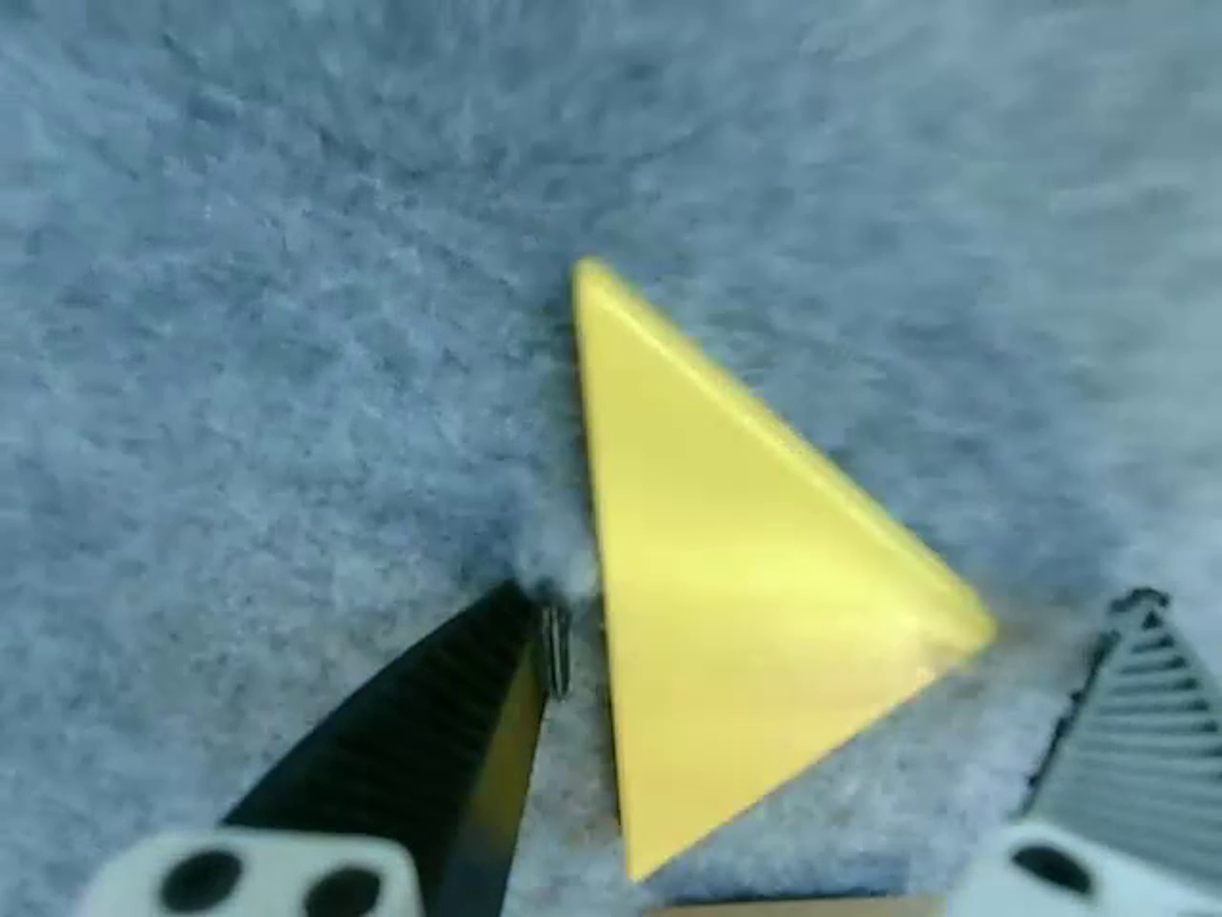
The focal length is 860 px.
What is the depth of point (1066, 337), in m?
0.096
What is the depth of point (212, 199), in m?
0.092
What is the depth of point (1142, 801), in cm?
8.2
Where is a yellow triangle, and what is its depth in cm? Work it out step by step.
Pixel: (778, 612)
Edge pixels: (602, 570), (918, 542)
Span in the image = sqrt((918 - 602)^2 + (570 - 542)^2) = 317 px
Actual span ≈ 3.9 cm
Depth = focal length * actual span / span in the image = 860 * 3.9 / 317 = 10.6 cm
